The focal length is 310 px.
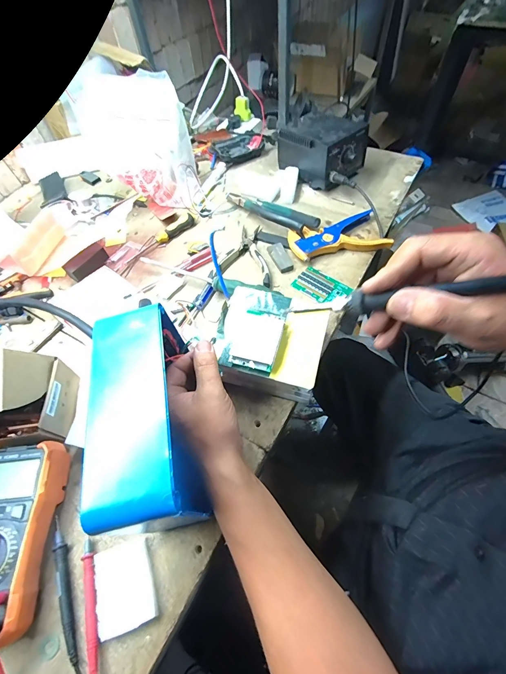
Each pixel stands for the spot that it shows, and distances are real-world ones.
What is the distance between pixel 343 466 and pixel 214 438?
0.84m

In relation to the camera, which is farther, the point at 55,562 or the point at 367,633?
the point at 55,562

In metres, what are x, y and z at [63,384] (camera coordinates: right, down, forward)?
(-0.240, 0.060, 0.389)

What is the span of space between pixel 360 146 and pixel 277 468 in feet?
2.94

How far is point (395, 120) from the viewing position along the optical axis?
169.9 centimetres

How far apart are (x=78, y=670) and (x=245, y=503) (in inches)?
8.57

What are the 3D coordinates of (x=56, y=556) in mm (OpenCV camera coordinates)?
(-209, 233, 325)

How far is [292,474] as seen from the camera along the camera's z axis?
3.235 feet

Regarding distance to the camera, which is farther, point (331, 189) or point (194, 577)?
point (331, 189)

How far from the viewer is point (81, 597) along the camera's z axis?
1.023 ft

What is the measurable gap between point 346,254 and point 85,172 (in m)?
0.62

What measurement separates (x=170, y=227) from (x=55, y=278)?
8.86 inches

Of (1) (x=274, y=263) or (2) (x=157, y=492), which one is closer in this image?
(2) (x=157, y=492)

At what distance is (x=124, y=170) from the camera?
55.6cm

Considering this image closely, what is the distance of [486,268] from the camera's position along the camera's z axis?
21.7 cm

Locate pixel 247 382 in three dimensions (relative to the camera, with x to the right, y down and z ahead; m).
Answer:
(-0.007, 0.058, 0.387)

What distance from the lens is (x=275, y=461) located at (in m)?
1.00

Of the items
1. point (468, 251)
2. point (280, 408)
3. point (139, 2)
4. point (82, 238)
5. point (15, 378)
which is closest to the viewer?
point (468, 251)

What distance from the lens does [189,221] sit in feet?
1.91

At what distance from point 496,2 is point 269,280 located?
1.58 meters

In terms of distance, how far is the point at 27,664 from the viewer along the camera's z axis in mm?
289

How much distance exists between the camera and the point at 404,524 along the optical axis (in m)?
0.34

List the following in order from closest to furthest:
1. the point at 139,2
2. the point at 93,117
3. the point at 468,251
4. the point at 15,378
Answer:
1. the point at 468,251
2. the point at 15,378
3. the point at 93,117
4. the point at 139,2
